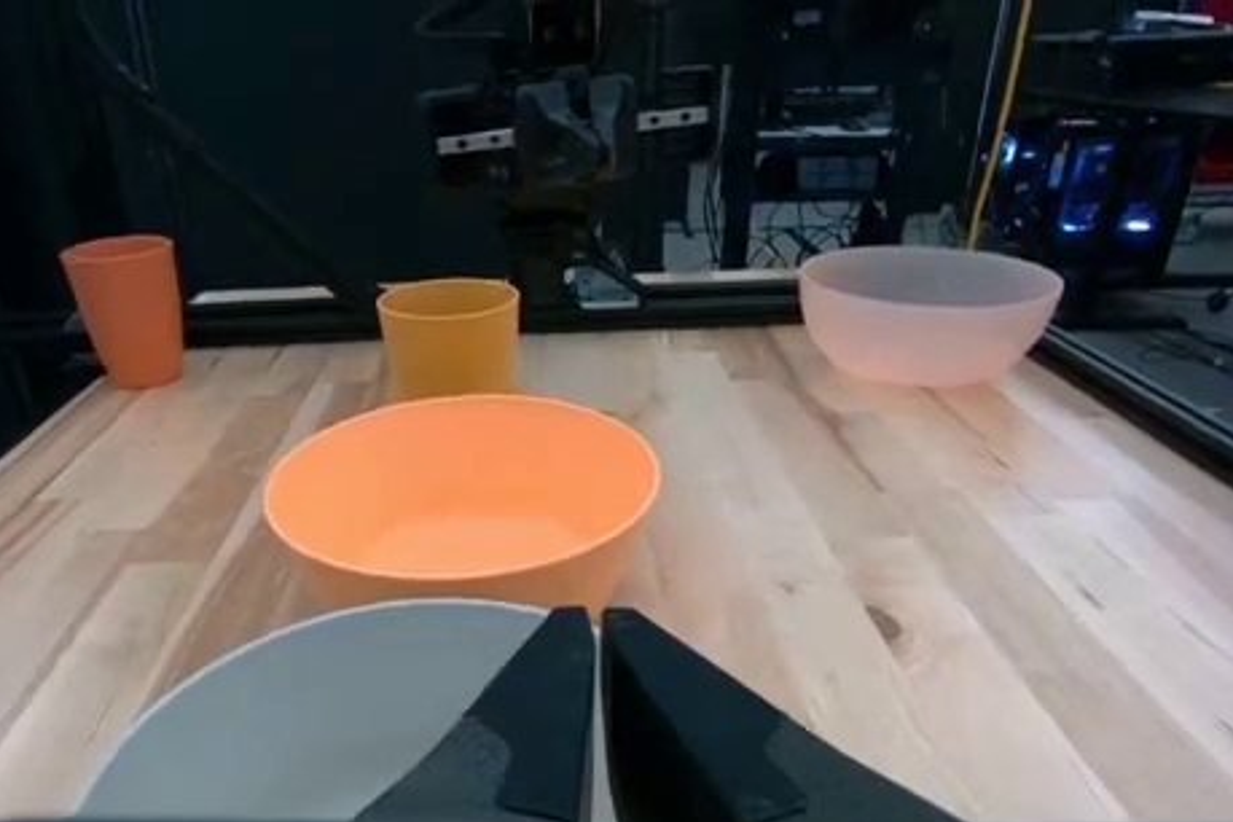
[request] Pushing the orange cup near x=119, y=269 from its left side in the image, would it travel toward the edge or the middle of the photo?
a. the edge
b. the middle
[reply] b. the middle
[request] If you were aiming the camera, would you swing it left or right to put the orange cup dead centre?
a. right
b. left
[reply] b. left
